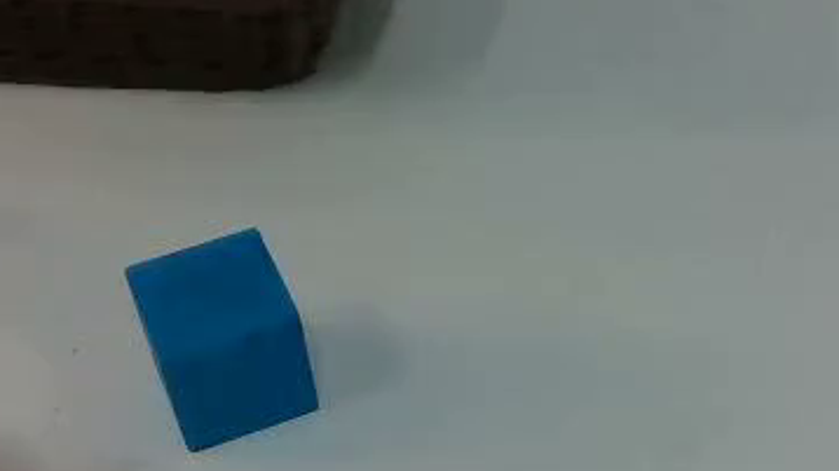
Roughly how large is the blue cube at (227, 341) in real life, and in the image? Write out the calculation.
Real size: about 6.7 cm
Endpoints: (195, 246), (257, 427)
Size in the image = sqrt((257 - 195)^2 + (427 - 246)^2) = 191 px
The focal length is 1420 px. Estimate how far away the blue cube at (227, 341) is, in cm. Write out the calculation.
Depth = focal length * real size / size in the image = 1420 * 6.7 / 191 = 49.8 cm
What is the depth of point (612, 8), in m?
0.67
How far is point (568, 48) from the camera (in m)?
0.65
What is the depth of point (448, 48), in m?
0.65
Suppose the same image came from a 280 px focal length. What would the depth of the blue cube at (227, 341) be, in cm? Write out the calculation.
Depth = focal length * real size / size in the image = 280 * 6.7 / 191 = 9.8 cm
